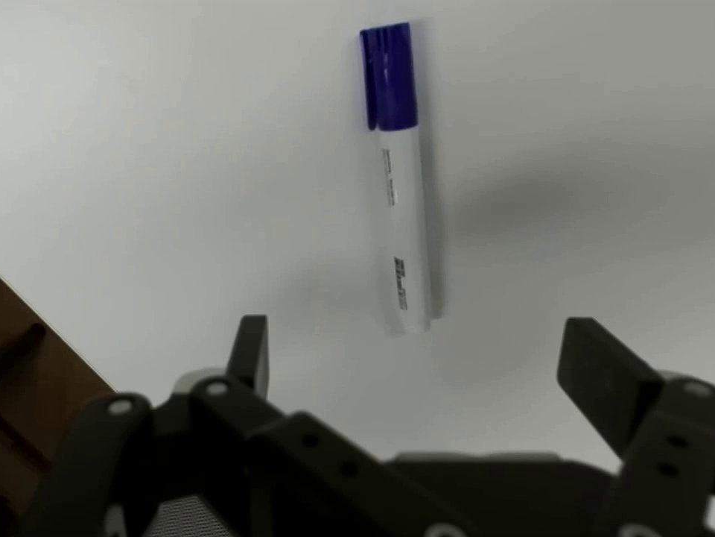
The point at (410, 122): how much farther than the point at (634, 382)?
around 3.3 inches

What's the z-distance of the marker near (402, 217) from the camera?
around 9.1 inches

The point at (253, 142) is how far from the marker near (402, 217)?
around 2.8 inches

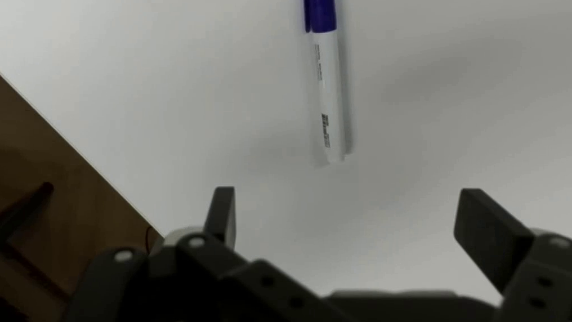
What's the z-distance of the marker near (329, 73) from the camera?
around 10.7 inches

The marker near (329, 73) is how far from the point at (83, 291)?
around 8.4 inches

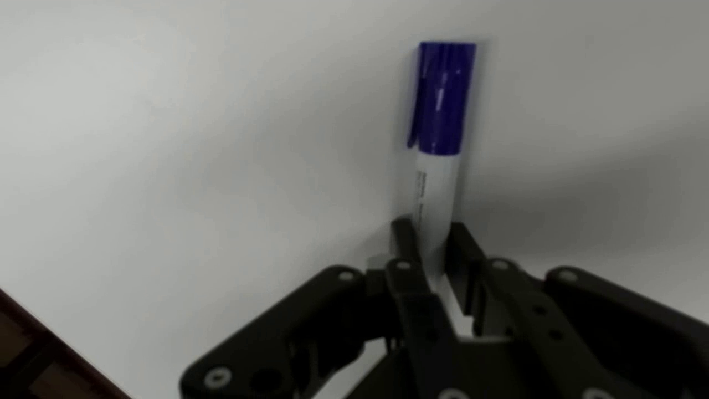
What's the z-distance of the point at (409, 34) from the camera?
around 5.6 inches

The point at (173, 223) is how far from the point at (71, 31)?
around 3.1 inches

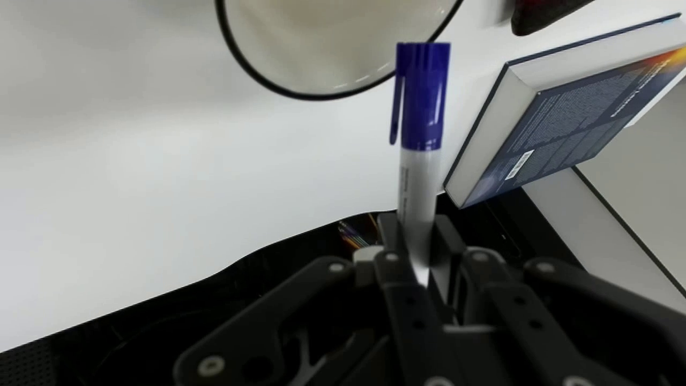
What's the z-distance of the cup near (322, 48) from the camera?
around 6.8 inches

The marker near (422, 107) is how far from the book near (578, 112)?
around 14.1 inches

